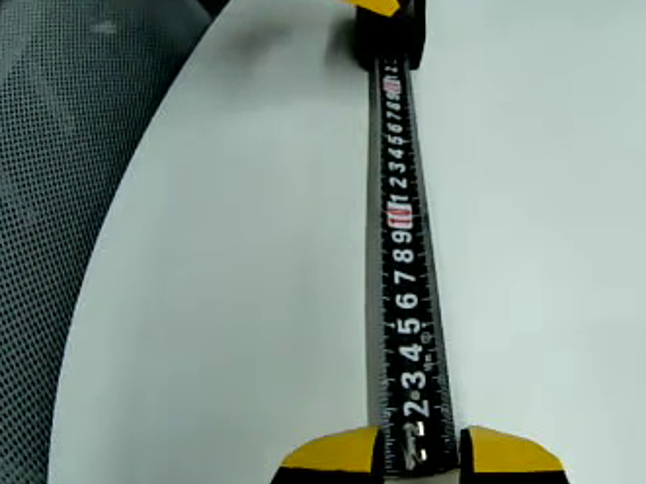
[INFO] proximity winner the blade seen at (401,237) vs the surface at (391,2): blade seen at (401,237)
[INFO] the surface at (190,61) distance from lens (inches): 12.3
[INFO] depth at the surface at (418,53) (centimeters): 24.2
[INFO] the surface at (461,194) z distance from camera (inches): 7.3
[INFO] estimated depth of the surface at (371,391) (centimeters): 14.3
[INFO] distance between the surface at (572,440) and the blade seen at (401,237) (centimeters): 10.5
